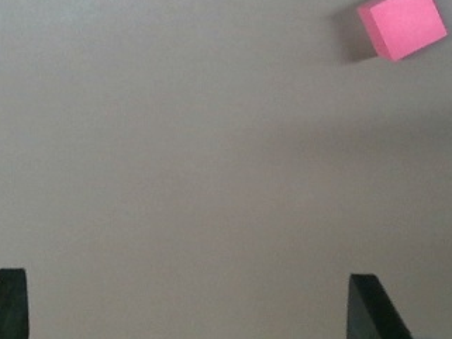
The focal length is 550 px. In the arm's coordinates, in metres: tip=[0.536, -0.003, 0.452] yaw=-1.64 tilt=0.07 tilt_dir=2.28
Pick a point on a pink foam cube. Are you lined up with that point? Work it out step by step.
Pink foam cube: pixel (402, 18)
Spot straight below the gripper: (232, 99)
Error right in the picture ~ 0.170 m
Error up in the picture ~ 0.086 m
Picture right, in the arm's axes = (cos(yaw), sin(yaw)) = (cos(-1.64), sin(-1.64)) = (-0.069, -0.998)
Picture up, in the arm's axes = (-sin(yaw), cos(yaw)) = (0.998, -0.069)
Move = error right * picture right + error up * picture up = 0.170 * (-0.069, -0.998) + 0.086 * (0.998, -0.069) = (0.074, -0.176) m
Target = tip + move = (0.536, -0.003) + (0.074, -0.176) = (0.610, -0.179) m
Distance to move = sqrt(0.074**2 + (-0.176)**2) = 0.191 m
Lined up (within 0.02 m)? 0.191 >= 0.02, so no
